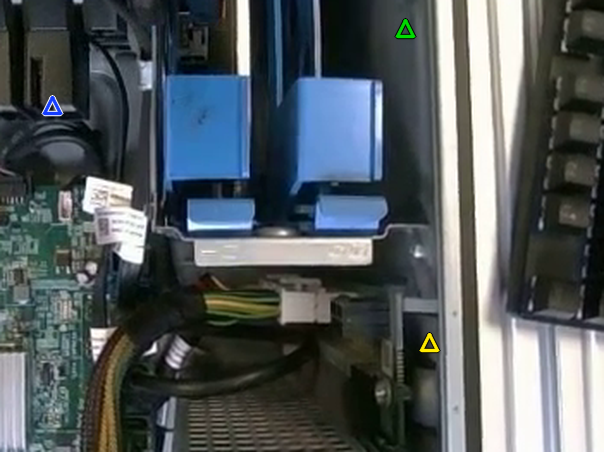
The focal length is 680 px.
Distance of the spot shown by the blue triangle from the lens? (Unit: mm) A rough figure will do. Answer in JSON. {"answer_mm": 226}
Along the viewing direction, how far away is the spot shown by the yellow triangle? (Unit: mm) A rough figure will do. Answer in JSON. {"answer_mm": 173}
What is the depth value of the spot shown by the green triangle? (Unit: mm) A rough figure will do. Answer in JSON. {"answer_mm": 187}
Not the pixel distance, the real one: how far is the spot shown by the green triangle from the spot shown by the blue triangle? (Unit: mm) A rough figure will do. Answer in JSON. {"answer_mm": 121}
